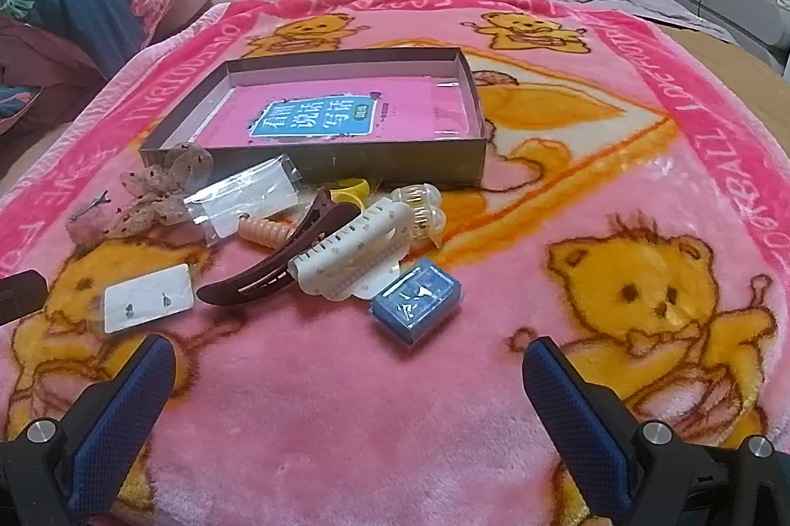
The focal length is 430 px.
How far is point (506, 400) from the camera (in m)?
0.197
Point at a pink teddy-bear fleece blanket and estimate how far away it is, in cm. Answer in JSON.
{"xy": [638, 221], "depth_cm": 27.2}
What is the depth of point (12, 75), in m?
0.546
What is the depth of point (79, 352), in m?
0.242
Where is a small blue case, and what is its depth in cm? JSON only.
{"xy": [420, 300], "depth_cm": 22.2}
